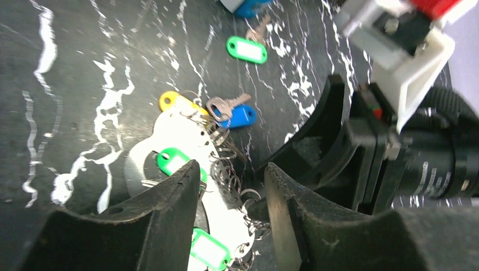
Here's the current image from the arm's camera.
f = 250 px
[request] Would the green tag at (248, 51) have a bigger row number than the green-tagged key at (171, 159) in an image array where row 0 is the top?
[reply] No
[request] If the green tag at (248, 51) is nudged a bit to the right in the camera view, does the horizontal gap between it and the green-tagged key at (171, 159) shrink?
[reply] No
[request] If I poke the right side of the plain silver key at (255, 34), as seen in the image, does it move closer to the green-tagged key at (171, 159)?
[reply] Yes
